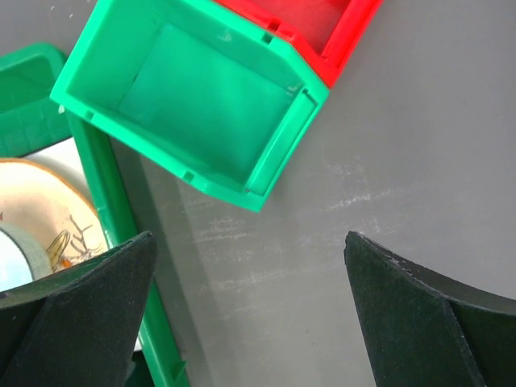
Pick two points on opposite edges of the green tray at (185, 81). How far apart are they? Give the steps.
Real span ≈ 18.1 cm
Edge pixels: (87, 24), (295, 147)
Span in the image = √((295 - 87)² + (147 - 24)²) = 242 px
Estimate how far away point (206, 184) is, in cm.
22.8
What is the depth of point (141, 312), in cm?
12.9
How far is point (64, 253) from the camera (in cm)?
30.1
